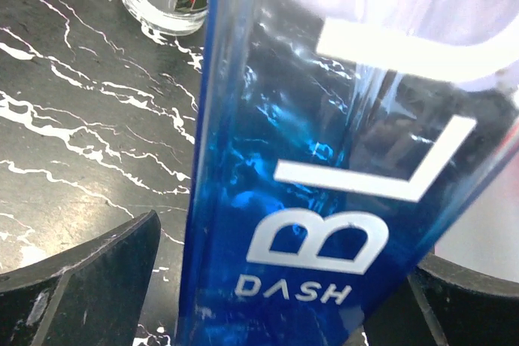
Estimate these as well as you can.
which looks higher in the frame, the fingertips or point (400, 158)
point (400, 158)

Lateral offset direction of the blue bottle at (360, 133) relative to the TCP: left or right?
right

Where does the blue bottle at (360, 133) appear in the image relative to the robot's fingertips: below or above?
above

